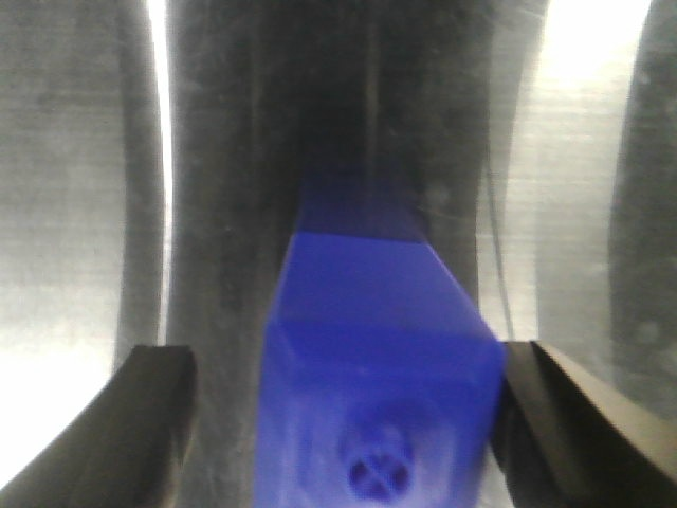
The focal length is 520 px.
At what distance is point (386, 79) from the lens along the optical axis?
0.156 metres

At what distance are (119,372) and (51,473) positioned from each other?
0.025 meters

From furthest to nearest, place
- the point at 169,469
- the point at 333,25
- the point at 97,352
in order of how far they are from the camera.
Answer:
the point at 97,352 > the point at 333,25 > the point at 169,469

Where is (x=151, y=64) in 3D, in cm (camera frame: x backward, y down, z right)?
(-15.3, -5.0, -5.4)

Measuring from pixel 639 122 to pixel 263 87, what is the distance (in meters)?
0.114

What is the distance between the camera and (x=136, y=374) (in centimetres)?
9.2

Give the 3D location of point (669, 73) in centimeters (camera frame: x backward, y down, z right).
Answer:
(-15.8, -4.9, 10.0)

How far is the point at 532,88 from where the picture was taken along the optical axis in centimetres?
15.8

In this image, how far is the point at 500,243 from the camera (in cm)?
16.8

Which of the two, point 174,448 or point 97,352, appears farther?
point 97,352

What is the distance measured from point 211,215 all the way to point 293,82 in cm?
4.8

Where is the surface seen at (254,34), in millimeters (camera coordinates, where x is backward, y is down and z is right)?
(-153, -59, -24)

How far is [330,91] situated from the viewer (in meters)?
0.156

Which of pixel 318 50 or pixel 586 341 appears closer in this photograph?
pixel 318 50

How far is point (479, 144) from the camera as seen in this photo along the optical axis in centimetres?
16.1

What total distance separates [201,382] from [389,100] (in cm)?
11.1

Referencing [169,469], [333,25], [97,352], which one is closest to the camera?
[169,469]

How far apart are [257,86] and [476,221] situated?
0.079 m

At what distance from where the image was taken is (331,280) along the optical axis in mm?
119

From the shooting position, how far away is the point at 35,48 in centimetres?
15.1

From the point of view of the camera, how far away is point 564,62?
0.514 feet

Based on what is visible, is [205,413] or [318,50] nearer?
[318,50]

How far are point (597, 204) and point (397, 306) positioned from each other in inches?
3.74
